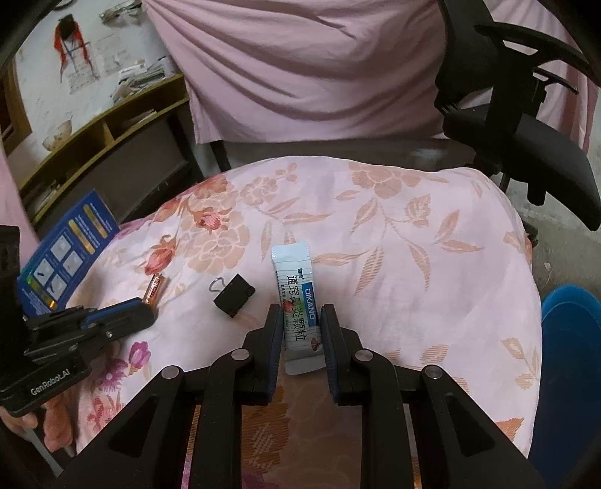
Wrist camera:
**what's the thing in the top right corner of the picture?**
it's a black office chair with armrests.

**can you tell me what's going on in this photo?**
a black gripper is reaching toward a small white and blue packet on a flowery pink cloth, with a binder clip nearby, another gripper off to the left and a black chair in the background.

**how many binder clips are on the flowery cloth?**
there's one binder clip on the cloth.

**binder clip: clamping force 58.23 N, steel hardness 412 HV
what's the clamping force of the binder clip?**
the binder clip's clamping force is 58.23 N.

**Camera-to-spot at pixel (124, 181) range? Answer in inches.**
The spot at pixel (124, 181) has a depth from the camera of 37.5 inches.

